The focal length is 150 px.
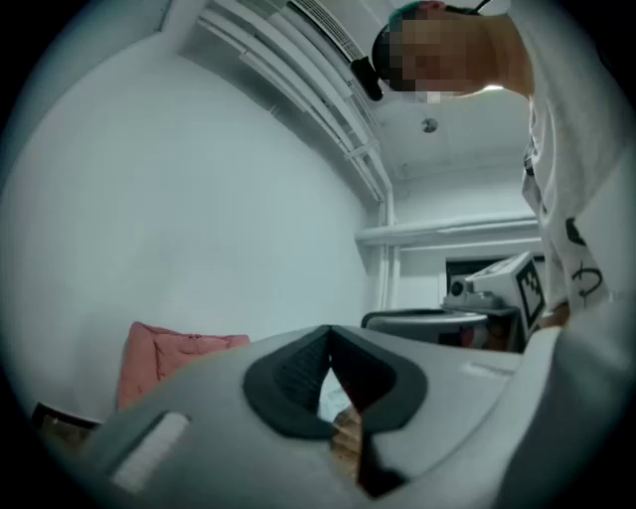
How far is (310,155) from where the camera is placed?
1.547 metres

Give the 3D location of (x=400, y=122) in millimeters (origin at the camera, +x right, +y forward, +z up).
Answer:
(1051, 1555, 1812)

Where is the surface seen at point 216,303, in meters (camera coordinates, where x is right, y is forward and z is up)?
(-0.677, 0.784, -0.316)

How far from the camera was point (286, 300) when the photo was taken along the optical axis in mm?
1199

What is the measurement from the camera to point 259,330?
3.233 ft

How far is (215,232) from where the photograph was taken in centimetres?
81.9

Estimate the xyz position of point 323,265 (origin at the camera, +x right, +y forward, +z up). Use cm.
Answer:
(-1.8, 159.3, -14.0)

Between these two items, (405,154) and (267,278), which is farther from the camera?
(405,154)

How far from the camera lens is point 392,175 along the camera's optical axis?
2255 mm

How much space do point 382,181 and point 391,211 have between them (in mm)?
685

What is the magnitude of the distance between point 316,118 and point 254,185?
98.3cm

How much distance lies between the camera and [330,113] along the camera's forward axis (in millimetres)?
1175

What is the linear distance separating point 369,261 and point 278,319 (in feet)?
5.922

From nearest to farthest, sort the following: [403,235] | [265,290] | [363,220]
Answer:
[265,290], [403,235], [363,220]

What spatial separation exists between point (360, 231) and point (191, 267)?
1.968 m

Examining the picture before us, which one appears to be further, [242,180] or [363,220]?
[363,220]

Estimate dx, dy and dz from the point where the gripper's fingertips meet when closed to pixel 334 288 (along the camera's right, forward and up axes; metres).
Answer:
(0.099, 1.599, -0.365)

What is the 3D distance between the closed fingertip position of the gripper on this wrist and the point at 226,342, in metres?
0.928

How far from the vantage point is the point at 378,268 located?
2361mm

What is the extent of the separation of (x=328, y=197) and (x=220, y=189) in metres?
1.199

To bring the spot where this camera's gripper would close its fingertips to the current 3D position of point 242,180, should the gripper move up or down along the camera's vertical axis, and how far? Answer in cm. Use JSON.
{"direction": "up", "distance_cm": 59.2}

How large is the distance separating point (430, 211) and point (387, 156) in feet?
3.440

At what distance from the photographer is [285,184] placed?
1.269 meters

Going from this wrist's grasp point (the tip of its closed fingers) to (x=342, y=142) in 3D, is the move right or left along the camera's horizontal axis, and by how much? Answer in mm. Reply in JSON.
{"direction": "right", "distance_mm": 188}

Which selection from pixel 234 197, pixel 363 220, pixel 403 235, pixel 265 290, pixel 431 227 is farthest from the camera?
pixel 363 220

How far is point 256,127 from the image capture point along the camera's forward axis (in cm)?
102.8

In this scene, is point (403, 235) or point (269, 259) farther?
point (403, 235)
